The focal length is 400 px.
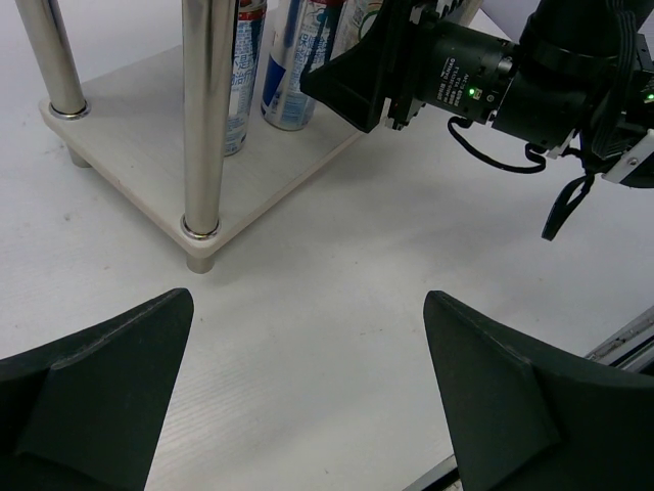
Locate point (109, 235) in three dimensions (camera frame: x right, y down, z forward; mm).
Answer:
(-187, -14, 349)

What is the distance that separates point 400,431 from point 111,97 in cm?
37.4

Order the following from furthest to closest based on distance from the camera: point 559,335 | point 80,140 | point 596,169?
point 559,335 → point 80,140 → point 596,169

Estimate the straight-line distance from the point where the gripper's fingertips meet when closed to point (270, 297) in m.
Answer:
0.217

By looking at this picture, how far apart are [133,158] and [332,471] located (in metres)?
0.289

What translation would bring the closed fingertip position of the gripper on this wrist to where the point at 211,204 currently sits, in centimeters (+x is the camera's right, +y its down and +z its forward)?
(-6.9, -4.9, 11.8)

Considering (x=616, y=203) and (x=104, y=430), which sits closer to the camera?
(x=104, y=430)

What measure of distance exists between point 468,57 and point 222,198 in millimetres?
205

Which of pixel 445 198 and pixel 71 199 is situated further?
pixel 445 198

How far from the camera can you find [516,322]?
0.423 meters

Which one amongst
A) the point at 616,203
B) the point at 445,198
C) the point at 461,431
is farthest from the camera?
the point at 616,203

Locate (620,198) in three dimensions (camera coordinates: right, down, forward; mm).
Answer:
(449, -80, 594)

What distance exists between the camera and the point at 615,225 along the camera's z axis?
55.8cm

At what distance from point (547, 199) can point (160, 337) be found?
1.842 feet

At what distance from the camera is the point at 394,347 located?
37.0cm

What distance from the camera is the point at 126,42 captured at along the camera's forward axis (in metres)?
0.477

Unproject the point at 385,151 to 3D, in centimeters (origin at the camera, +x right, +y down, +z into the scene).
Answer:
(7.9, -12.6, 50.1)

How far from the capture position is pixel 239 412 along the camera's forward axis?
12.06 inches

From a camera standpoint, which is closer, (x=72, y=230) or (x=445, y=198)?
(x=72, y=230)

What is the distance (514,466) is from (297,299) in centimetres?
29.4

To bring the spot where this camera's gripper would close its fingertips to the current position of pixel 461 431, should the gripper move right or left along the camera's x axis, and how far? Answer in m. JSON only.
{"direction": "right", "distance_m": 0.045}

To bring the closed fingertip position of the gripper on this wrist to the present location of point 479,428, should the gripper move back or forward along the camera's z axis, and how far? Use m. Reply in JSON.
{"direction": "back", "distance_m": 0.051}

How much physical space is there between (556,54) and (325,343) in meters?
0.268

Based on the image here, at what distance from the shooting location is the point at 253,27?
0.261m

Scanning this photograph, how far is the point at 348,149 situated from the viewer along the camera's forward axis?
48.6cm

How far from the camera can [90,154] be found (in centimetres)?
30.6

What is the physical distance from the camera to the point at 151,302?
125 mm
